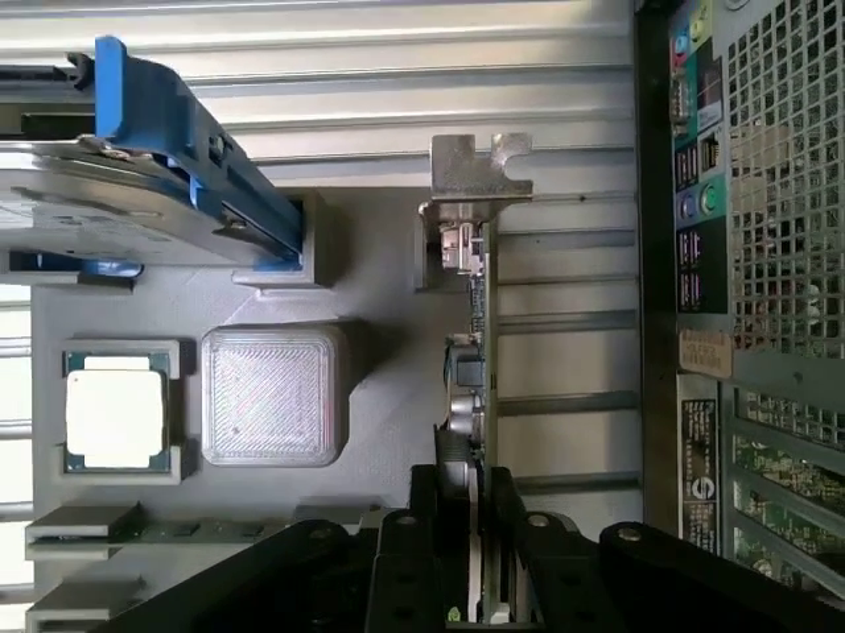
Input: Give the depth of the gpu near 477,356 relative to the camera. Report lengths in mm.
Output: 146 millimeters
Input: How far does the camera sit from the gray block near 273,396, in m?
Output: 0.102 meters
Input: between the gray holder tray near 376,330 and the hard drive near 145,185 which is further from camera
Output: the gray holder tray
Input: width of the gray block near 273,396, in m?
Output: 0.029 meters
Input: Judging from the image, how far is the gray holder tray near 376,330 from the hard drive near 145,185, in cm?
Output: 14.1 centimeters
